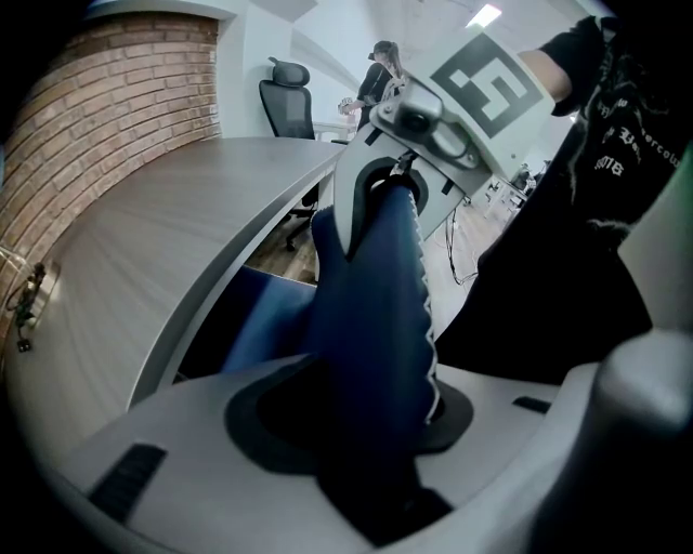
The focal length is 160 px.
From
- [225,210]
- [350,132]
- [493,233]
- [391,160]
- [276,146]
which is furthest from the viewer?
[493,233]

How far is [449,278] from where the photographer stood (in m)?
1.207

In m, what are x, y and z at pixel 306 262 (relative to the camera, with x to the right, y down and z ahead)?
(-0.265, -0.088, 1.073)

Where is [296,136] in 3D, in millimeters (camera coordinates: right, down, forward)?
(-294, -811, 761)

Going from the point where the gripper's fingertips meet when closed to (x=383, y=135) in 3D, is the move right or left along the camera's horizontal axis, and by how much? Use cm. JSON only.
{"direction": "right", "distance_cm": 1.9}

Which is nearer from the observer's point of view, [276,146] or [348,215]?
[348,215]

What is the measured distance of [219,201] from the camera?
0.583 ft

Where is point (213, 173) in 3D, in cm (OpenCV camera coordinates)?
(-25.7, -19.8, 23.3)

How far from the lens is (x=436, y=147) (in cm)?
8.7

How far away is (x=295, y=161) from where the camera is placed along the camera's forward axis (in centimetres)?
29.5

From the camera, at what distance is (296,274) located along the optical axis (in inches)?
39.53

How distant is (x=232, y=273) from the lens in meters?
0.166

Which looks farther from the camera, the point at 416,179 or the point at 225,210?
the point at 225,210

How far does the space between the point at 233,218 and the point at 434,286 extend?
126.9cm

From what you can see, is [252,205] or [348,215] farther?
[252,205]

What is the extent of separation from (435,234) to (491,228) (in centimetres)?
142.4

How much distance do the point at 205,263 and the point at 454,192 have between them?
21.8 cm

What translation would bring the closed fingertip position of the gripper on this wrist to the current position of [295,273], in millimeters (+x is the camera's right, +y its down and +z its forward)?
(-335, -67, 898)

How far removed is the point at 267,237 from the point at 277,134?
2.340ft

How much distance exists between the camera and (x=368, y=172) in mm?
113

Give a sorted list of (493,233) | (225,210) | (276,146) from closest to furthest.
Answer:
(225,210)
(276,146)
(493,233)

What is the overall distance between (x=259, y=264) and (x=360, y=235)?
1.043 metres

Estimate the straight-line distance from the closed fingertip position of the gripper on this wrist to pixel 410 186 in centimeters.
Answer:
13.6

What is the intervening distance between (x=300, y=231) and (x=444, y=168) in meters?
1.122

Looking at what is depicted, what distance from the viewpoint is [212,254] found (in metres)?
0.127

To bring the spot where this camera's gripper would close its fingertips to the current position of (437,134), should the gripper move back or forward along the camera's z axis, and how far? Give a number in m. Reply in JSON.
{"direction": "back", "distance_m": 0.029}

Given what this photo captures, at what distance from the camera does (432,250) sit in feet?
4.584
